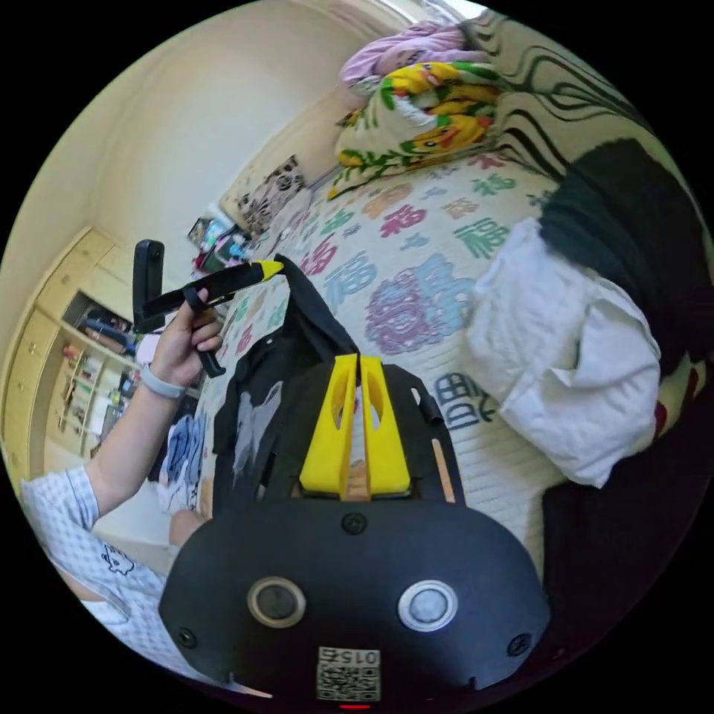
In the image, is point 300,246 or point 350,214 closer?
point 350,214

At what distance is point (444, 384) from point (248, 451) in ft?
1.458

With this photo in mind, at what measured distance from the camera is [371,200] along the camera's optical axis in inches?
23.66

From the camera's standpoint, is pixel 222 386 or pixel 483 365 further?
pixel 222 386

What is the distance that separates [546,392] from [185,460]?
39.89 inches

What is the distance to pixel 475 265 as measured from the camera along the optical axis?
10.65 inches

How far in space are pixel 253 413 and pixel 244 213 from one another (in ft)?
5.758

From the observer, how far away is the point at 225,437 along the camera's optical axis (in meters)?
0.494

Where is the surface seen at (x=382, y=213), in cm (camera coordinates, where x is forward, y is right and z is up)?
(50.7, 6.8, 42.5)

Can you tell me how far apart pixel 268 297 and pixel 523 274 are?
31.49 inches

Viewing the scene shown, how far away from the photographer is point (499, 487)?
0.154 meters

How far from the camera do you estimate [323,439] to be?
72 mm

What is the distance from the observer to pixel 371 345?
32.3 cm

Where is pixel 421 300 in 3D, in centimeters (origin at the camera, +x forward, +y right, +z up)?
(30.2, 9.5, 9.5)

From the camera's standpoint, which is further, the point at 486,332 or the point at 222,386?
the point at 222,386

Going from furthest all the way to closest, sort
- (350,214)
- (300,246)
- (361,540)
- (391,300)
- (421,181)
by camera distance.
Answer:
(300,246) → (350,214) → (421,181) → (391,300) → (361,540)

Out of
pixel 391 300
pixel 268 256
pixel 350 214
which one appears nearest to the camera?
pixel 391 300

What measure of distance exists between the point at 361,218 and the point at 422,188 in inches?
8.14

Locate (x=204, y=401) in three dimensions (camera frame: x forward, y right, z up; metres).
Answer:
(0.824, -0.727, -0.183)

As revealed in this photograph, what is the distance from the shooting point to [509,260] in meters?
0.164

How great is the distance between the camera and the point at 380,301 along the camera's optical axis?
0.352 metres

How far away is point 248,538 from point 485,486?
0.212m

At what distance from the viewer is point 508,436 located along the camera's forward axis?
17.1 centimetres
